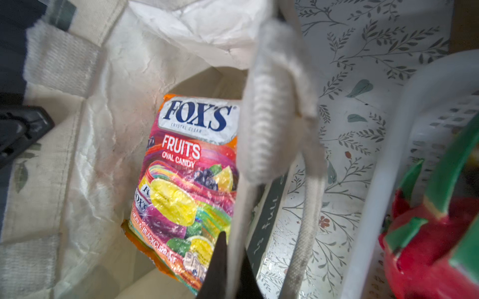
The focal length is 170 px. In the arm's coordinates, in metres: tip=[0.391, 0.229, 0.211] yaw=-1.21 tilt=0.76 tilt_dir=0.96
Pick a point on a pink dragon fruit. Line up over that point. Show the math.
Pink dragon fruit: pixel (427, 246)
Spot straight below the gripper: (288, 194)
Error right in the picture ≈ 0.120 m
Error up in the picture ≈ -0.020 m
Picture right, in the arm's axes = (cos(yaw), sin(yaw)) = (cos(-1.21), sin(-1.21)) = (0.353, -0.936)
Picture up, in the arm's axes = (-sin(yaw), cos(yaw)) = (0.936, 0.353)
Move = error right × picture right + error up × picture up = 0.120 × (0.353, -0.936) + (-0.020) × (0.936, 0.353) = (0.024, -0.119) m
Target = tip + move = (0.391, 0.229) + (0.024, -0.119) = (0.415, 0.110) m
Distance to move = √(0.024² + (-0.119)²) = 0.121 m
Lined up before moving (within 0.02 m)? 0.121 ≥ 0.02, so no
